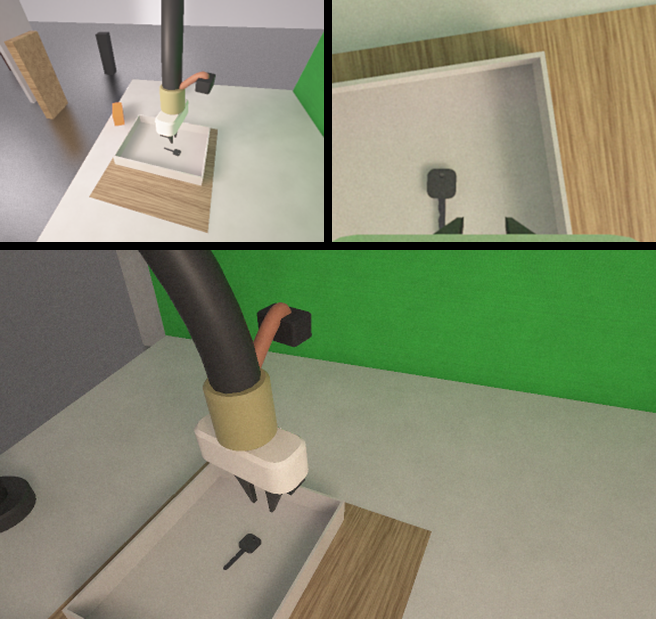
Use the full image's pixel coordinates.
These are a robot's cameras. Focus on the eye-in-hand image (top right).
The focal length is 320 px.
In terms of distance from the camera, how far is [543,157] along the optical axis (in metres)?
0.25

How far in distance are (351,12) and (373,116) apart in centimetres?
8.4

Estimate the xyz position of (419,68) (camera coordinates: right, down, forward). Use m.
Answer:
(-0.058, -0.041, 0.248)

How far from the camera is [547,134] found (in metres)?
0.24

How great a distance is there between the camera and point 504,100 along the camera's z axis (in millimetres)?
249

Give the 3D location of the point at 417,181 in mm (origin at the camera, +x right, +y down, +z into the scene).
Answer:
(-59, 47, 248)

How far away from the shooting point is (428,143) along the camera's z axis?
24.8 centimetres

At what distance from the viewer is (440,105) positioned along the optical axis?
247 mm

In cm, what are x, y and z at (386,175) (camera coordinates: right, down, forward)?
(-8.3, 4.1, 24.7)

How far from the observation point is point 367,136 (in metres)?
0.24

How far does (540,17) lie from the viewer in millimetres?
253

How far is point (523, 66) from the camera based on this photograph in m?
0.25

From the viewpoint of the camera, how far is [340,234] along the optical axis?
247 mm
